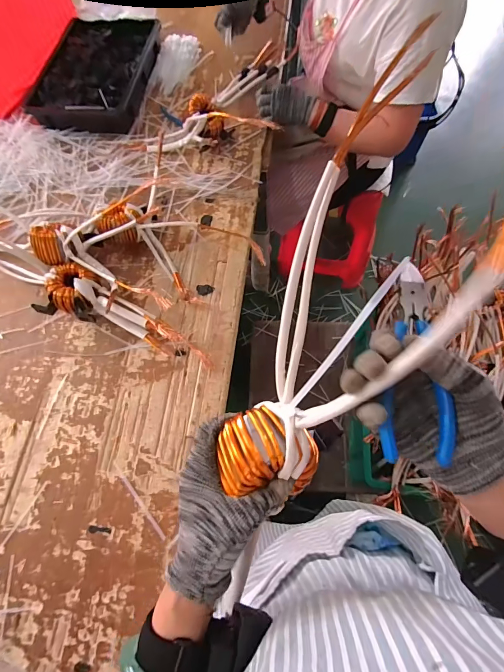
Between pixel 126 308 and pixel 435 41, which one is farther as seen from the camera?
pixel 435 41

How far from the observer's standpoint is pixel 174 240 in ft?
2.207

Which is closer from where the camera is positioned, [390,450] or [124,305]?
[390,450]

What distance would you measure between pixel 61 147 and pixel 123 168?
0.576 ft

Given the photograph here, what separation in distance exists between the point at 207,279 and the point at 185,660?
0.519 m

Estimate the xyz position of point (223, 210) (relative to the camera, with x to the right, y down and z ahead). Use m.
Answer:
(-0.059, -0.260, 0.692)

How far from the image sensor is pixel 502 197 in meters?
1.658

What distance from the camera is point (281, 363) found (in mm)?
282

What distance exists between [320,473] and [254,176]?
0.850m

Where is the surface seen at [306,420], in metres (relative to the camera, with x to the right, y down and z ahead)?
(0.043, 0.066, 0.262)

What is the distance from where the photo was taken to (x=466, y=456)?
23.3cm

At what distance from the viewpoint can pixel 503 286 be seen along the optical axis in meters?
0.916

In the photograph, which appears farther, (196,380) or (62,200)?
(62,200)

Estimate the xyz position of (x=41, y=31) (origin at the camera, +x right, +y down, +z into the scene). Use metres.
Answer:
(-0.518, -0.748, 0.820)

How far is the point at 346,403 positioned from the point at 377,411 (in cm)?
2.2

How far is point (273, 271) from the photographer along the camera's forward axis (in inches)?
57.11

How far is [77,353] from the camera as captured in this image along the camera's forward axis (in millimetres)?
597

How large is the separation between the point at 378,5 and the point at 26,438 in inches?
41.26

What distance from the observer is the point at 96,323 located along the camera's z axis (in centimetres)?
60.5

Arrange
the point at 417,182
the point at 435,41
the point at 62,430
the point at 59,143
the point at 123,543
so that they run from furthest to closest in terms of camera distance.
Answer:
the point at 417,182 → the point at 59,143 → the point at 435,41 → the point at 62,430 → the point at 123,543

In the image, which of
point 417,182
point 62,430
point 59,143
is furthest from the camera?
point 417,182

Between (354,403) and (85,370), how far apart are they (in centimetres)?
50.1

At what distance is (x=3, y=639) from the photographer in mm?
451
